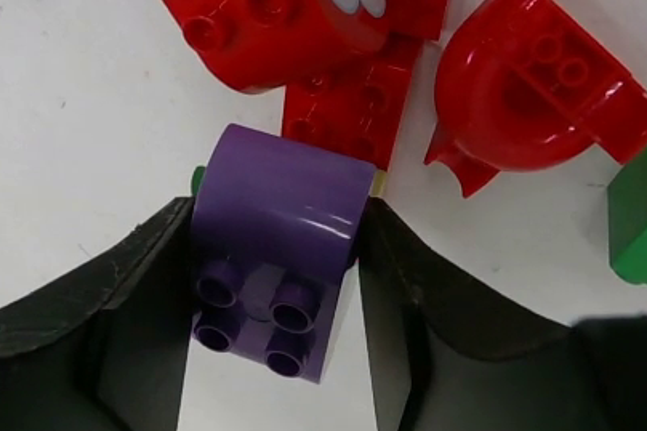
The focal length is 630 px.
The purple lego at 281,202 is approximately 3.2cm in width.
A ruler laid along the purple lego at 281,202 would read about 4.8cm.
The red lego at 529,90 appears at a camera distance of 14.4cm.
